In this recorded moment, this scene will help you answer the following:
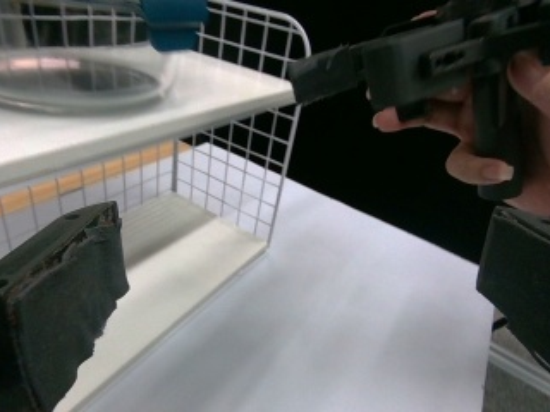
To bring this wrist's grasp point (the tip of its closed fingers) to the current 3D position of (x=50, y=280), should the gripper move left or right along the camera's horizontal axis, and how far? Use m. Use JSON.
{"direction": "left", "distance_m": 0.042}

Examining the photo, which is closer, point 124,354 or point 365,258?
point 124,354

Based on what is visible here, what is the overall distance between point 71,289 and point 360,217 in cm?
51.6

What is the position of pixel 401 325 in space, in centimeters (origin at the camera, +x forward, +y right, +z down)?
(38.8, 13.1, 12.4)

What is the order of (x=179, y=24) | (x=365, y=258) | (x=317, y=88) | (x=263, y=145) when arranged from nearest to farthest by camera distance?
(x=179, y=24) < (x=317, y=88) < (x=365, y=258) < (x=263, y=145)

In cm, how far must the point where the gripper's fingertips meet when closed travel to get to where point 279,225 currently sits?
38.3

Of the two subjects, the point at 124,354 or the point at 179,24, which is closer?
the point at 179,24

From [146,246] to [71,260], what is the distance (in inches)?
13.54

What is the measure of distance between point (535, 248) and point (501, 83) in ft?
0.51

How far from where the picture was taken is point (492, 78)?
0.640 ft

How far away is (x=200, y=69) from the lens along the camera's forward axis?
33.4cm

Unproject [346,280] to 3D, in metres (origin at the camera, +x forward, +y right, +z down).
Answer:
(0.429, 0.082, 0.086)

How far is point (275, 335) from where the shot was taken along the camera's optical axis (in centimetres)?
34.5

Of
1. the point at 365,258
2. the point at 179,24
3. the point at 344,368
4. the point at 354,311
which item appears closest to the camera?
the point at 179,24

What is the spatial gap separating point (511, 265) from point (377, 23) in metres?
1.16

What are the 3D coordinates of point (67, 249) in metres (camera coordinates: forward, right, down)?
(0.062, -0.035, 0.007)

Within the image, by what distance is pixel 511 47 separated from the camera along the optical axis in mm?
139

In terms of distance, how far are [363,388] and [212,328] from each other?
0.14 meters

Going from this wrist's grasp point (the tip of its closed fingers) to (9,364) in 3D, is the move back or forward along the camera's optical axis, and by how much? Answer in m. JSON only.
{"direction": "back", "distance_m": 0.062}

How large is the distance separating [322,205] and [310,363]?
27.5cm

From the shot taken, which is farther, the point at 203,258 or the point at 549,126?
the point at 203,258

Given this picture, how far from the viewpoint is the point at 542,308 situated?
7.3cm

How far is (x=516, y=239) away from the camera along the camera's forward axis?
0.263 feet

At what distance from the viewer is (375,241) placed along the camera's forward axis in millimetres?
508

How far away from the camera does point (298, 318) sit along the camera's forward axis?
14.49 inches

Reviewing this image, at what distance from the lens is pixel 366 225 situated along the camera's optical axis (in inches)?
21.15

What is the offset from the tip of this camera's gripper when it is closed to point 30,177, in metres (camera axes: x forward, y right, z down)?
(0.037, -0.109, -0.018)
